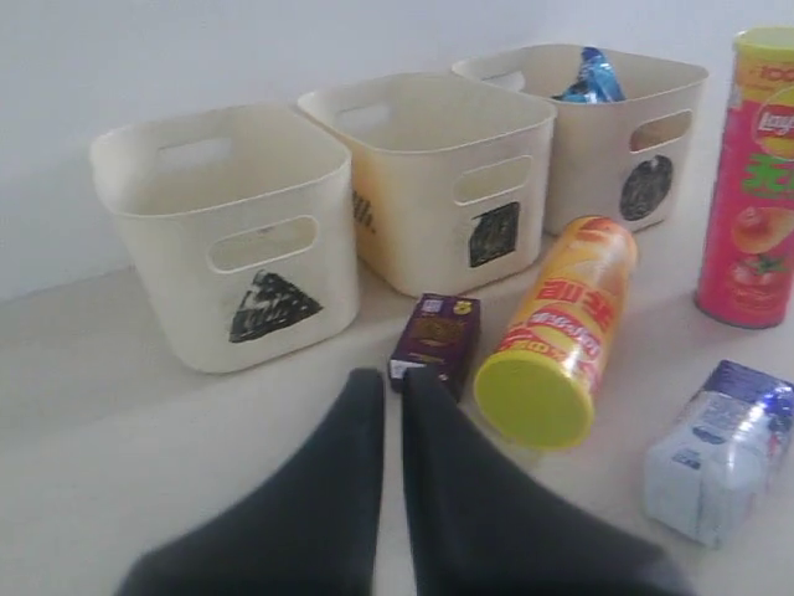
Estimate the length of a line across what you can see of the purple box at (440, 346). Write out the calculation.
True size ~ 5.3 cm
Edges: (402, 334), (473, 357)
Apparent size = sqrt((473 - 402)**2 + (357 - 334)**2) = 75 px
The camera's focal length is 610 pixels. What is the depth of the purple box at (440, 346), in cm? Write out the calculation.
Distance = focal length * true size / apparent size = 610 * 5.3 / 75 = 43.1 cm
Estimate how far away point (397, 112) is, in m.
0.69
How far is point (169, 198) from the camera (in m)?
0.62
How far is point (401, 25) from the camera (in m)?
0.67
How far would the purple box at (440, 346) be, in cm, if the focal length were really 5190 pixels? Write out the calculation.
Distance = focal length * true size / apparent size = 5190 * 5.3 / 75 = 366.8 cm
